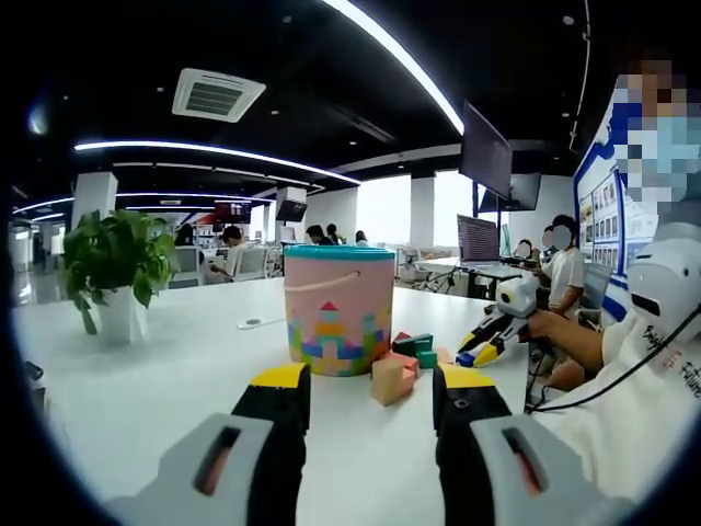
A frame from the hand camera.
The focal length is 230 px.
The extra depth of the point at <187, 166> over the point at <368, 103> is 3.0 ft.
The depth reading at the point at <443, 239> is 15.2 ft.
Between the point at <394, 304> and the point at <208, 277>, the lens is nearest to the point at <394, 304>.
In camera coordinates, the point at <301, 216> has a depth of 11.8 ft.
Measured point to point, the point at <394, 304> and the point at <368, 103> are 10.2 ft apart.
